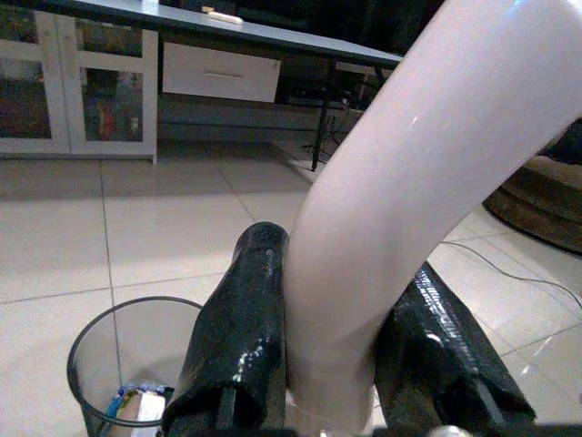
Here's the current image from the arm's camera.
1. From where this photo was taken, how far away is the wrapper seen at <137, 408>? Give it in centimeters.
Looks like 62.0 centimeters.
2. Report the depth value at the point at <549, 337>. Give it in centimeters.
It's about 104.5 centimeters away.
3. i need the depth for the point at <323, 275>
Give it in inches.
Approximately 2.4 inches.
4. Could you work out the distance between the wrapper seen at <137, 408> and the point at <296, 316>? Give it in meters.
0.687 meters or so.
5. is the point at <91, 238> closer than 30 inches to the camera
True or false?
false
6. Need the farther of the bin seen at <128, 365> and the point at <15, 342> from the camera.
It's the point at <15, 342>.
